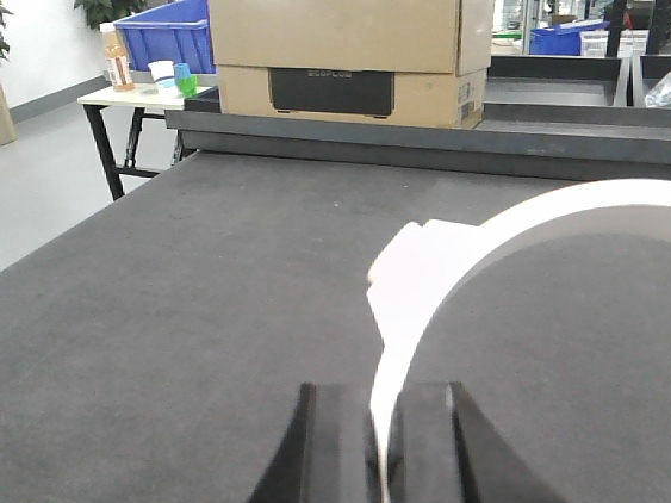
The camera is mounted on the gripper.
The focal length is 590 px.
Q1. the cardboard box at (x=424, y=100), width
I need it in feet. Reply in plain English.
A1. The cardboard box at (x=424, y=100) is roughly 0.3 feet across.

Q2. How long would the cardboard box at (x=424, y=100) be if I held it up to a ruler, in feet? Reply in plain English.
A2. The physical length of the cardboard box at (x=424, y=100) comes to roughly 1.6 feet.

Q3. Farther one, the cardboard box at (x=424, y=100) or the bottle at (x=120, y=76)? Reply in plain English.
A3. Between the bottle at (x=120, y=76) and the cardboard box at (x=424, y=100), the one that lies farther from the camera is the bottle.

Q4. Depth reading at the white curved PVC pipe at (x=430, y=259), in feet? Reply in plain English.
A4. The photo places the white curved PVC pipe at (x=430, y=259) at a depth of 0.4 feet.

